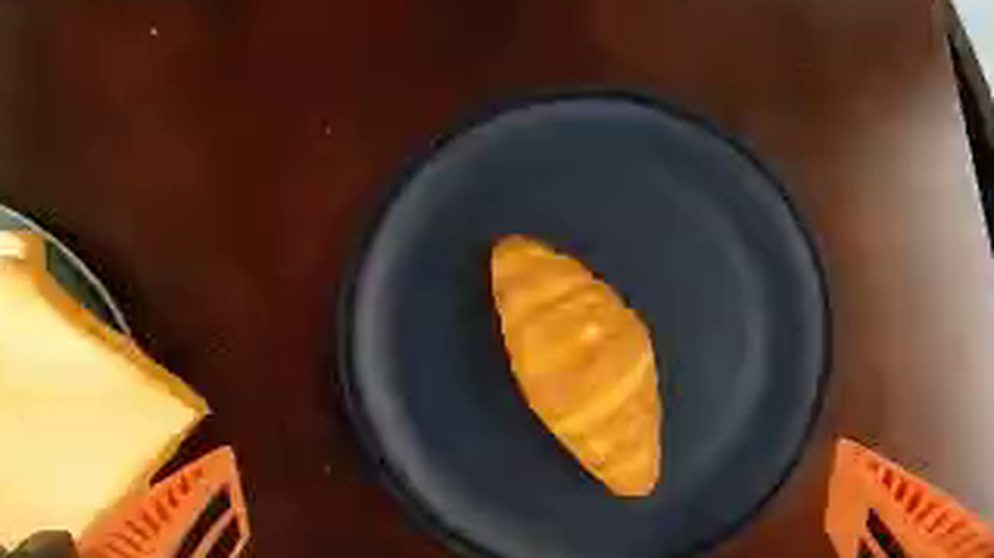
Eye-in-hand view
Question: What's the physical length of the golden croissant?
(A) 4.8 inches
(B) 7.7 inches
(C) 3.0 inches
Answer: (A) 4.8 inches

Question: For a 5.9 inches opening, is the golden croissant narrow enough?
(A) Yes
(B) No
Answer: (A) Yes

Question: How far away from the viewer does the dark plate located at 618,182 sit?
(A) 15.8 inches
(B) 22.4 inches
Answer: (A) 15.8 inches

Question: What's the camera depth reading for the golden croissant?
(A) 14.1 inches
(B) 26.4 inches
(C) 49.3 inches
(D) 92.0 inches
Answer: (A) 14.1 inches

